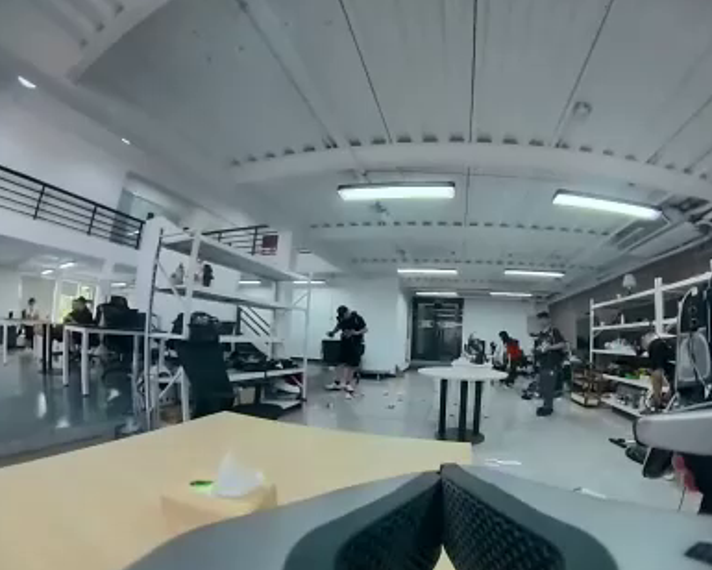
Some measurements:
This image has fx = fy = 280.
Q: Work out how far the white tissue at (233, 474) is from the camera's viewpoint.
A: Around 0.36 m.
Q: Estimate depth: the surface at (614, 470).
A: Around 1.33 m.
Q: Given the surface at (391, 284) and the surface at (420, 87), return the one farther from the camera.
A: The surface at (391, 284).
